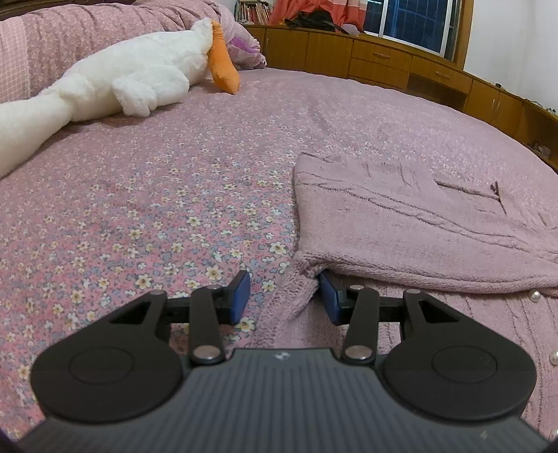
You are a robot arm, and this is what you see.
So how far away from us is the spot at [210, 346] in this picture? 6.2 cm
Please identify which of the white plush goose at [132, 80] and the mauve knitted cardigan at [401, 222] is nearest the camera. the mauve knitted cardigan
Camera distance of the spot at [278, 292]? 14.3 cm
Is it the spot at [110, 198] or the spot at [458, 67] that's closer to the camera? the spot at [110, 198]
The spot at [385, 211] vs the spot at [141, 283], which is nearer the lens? the spot at [141, 283]
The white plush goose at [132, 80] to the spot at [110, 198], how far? 32.7 cm
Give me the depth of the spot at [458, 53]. 182.6 cm
